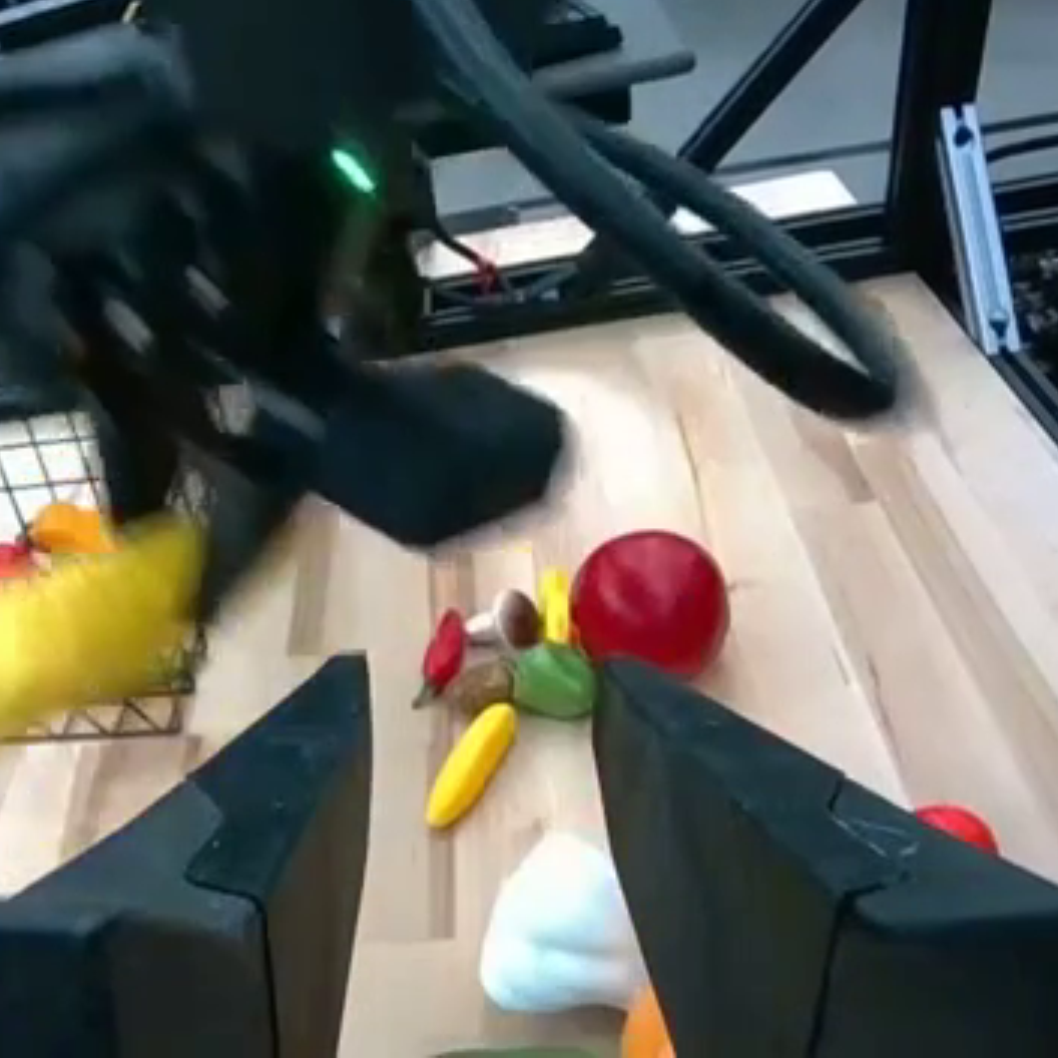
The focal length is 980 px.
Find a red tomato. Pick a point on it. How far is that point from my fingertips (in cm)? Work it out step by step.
Where the fingertips would meet: pixel (486, 696), depth ≈ 11.0 cm
Red tomato: pixel (650, 590), depth ≈ 41.1 cm
Ahead = object depth - fingertip depth = 41.1 - 11.0 = 30.1 cm
Right of the fingertips ≈ 9.7 cm
Down from the fingertips ≈ 0.8 cm
Total distance = √(ahead² + right² + down²) = √(30.1² + 9.7² + 0.8²) = 31.6 cm
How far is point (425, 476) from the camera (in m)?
0.195
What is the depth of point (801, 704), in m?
0.414
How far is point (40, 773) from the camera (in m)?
0.472
